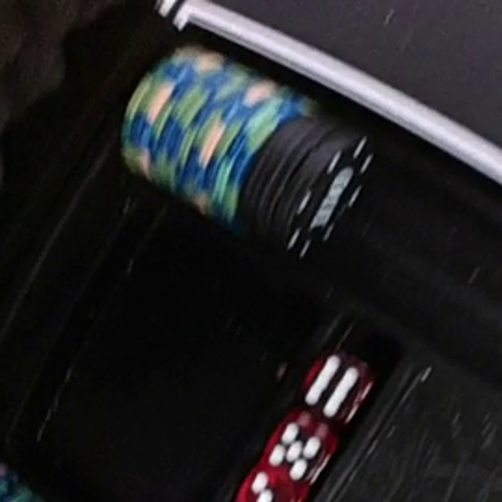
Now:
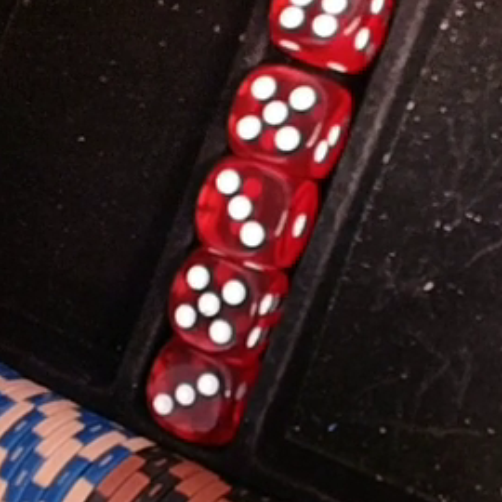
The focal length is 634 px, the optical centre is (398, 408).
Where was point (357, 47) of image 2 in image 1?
[348, 419]
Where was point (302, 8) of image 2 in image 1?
[320, 391]
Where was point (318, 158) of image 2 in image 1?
[315, 477]
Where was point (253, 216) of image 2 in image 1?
out of view
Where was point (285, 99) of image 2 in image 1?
[302, 442]
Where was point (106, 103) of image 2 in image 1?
[181, 381]
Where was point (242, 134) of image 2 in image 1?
[273, 458]
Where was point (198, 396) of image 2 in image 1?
out of view
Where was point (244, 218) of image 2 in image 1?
out of view
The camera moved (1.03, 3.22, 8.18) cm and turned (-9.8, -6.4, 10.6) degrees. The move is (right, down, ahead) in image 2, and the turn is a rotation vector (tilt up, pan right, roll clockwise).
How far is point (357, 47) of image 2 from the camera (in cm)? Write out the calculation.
In image 1: (348, 419)
Lens distortion: too large to triangulate
Estimated depth ~ 9.1 cm
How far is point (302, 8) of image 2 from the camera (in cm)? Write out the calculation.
In image 1: (320, 391)
Lens distortion: too large to triangulate
Estimated depth ~ 8.7 cm
